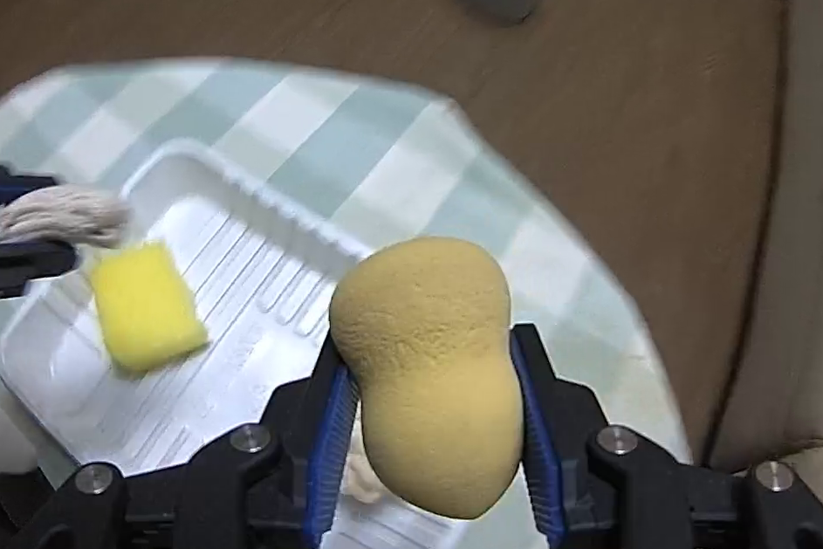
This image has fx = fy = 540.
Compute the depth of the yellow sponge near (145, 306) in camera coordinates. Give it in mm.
About 268 mm.
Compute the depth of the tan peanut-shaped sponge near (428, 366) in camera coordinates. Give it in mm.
About 94 mm.
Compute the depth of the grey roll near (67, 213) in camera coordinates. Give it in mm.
About 170 mm.
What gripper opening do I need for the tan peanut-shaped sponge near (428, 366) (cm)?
About 3.1 cm.
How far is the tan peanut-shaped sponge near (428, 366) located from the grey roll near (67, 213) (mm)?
About 159 mm.
